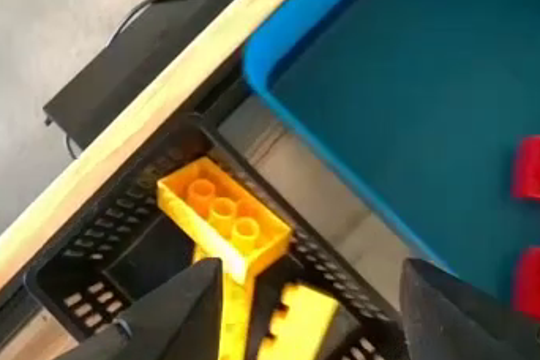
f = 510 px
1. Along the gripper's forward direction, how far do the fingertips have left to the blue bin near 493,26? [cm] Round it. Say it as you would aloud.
Twenty-one centimetres
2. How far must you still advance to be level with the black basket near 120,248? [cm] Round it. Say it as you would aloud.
Sixteen centimetres
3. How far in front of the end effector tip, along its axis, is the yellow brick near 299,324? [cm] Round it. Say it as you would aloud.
Twelve centimetres
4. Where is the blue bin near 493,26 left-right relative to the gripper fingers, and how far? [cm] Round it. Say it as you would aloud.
Twelve centimetres to the right
